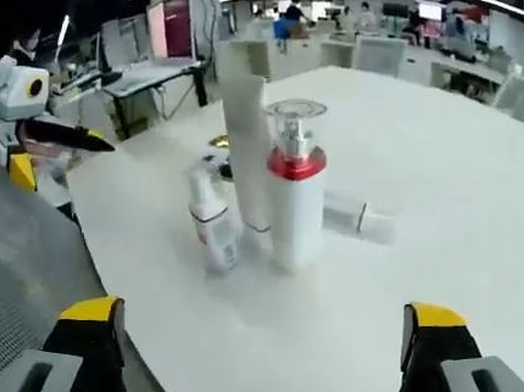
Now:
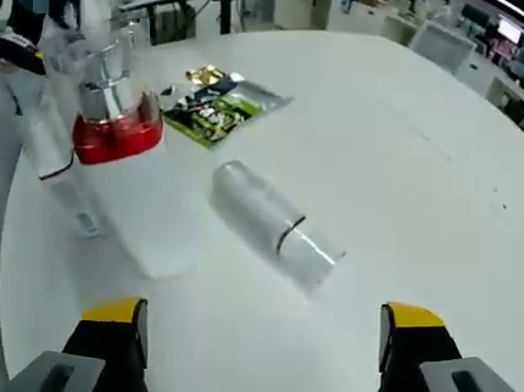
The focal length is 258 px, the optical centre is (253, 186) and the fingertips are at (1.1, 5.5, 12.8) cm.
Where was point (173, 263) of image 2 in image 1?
[311, 255]
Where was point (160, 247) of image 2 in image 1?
[309, 244]
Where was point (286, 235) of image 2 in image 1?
[362, 218]
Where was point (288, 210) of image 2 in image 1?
[354, 202]
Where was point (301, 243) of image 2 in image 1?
[373, 219]
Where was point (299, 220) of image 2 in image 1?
[364, 206]
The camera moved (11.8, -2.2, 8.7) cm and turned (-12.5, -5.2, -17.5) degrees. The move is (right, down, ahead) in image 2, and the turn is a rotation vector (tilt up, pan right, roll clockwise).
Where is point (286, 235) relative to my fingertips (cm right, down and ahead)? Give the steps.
In image 1: (362, 218)
Lens distortion: too large to triangulate
Depth ≈ 17.7 cm
Right of the camera = (x − centre x) × depth / focal length = (286 − 253) × 17.7 / 258 = 2.3 cm
Down from the camera = (y − centre y) × depth / focal length = (235 − 186) × 17.7 / 258 = 3.4 cm
Offset = (right, down, depth) − fingertips = (2.3, 3.4, 17.7) − (1.1, 5.5, 12.8) = (1.2, -2.1, 4.9) cm
Between the fingers? no
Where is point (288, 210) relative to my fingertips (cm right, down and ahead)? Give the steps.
In image 1: (354, 202)
Lens distortion: too large to triangulate
Depth ≈ 19.1 cm
Right of the camera = (x − centre x) × depth / focal length = (288 − 253) × 19.1 / 258 = 2.6 cm
Down from the camera = (y − centre y) × depth / focal length = (210 − 186) × 19.1 / 258 = 1.8 cm
Offset = (right, down, depth) − fingertips = (2.6, 1.8, 19.1) − (1.1, 5.5, 12.8) = (1.5, -3.7, 6.3) cm
Between the fingers? no
